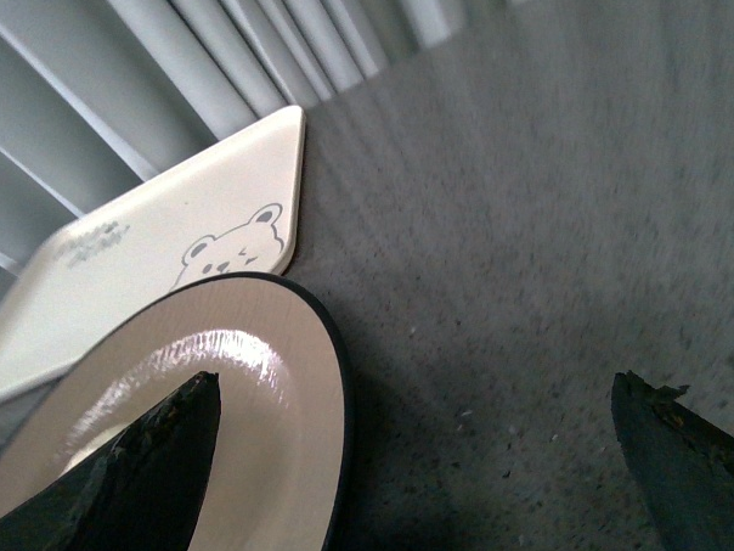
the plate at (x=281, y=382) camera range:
23.2 centimetres
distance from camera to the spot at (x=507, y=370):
21.9 centimetres
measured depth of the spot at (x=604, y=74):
35.7 centimetres
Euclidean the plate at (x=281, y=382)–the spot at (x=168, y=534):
15.3 centimetres
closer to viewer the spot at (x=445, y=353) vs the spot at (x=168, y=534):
The spot at (x=168, y=534)
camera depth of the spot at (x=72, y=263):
55.2 centimetres
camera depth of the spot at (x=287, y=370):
23.0 centimetres
